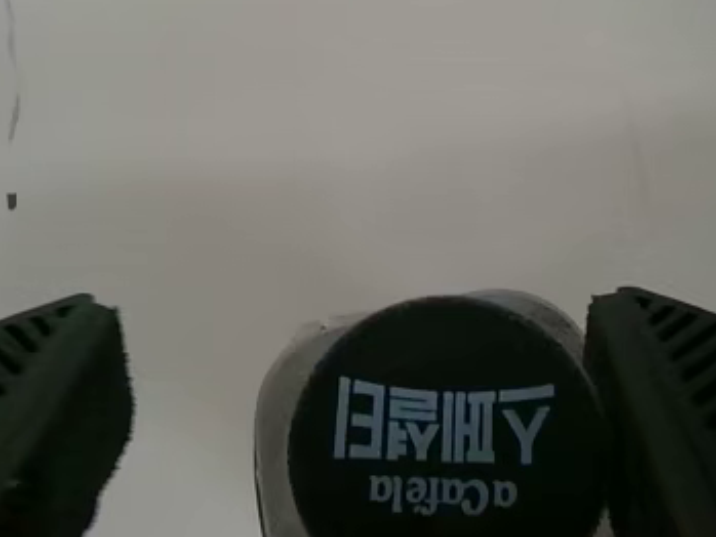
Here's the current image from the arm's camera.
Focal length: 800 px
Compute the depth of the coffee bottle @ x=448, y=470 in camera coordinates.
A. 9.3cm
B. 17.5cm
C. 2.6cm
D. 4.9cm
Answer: A
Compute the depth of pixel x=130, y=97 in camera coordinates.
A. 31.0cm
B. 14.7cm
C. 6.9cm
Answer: A
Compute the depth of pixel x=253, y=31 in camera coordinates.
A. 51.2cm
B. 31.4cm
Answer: B
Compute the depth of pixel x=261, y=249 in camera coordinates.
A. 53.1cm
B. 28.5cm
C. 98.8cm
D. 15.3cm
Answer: B
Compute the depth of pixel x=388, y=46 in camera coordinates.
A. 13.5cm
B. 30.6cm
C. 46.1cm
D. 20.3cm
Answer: B
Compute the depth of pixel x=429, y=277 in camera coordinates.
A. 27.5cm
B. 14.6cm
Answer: A
